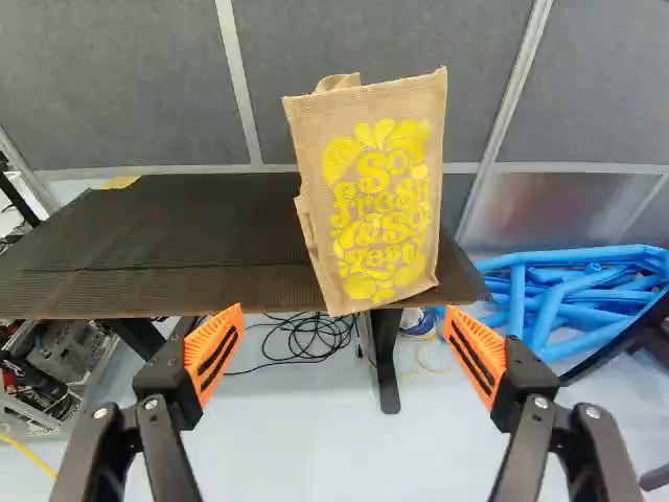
From the camera, how far is the brown paper bag at column 382, row 195? Use a full sentence.

The estimated depth of the brown paper bag at column 382, row 195 from the camera is 349 millimeters.

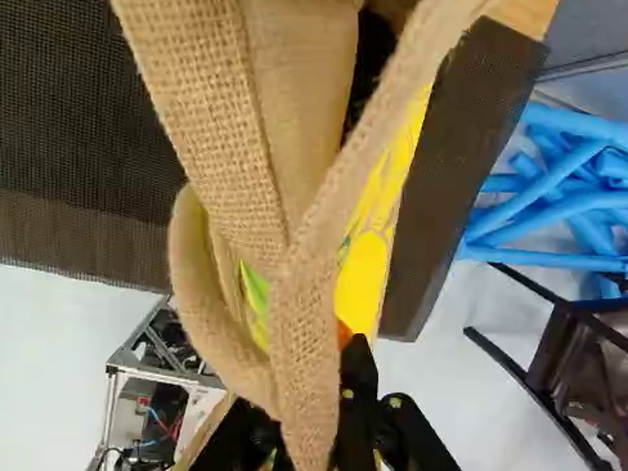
From the camera, how far is the strap at column 305, row 360? Use a full sentence.

The estimated depth of the strap at column 305, row 360 from the camera is 112 millimeters.

